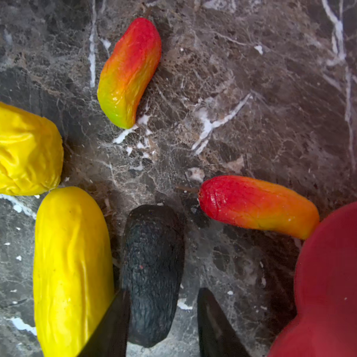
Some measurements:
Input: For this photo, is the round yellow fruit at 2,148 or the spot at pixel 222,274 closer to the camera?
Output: The round yellow fruit at 2,148 is closest.
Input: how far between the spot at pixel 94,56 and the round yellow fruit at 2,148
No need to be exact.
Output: 120 mm or so.
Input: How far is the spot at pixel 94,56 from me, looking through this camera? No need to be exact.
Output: I'd estimate 188 mm.
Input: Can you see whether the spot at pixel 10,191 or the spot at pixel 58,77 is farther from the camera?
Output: The spot at pixel 58,77 is farther.
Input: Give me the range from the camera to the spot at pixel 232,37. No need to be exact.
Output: About 193 mm from the camera.
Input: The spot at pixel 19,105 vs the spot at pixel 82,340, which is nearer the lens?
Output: The spot at pixel 82,340, I think.
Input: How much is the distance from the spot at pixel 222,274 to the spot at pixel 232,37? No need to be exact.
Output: Roughly 199 mm.
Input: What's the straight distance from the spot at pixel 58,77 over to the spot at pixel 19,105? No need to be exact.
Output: It's about 44 mm.
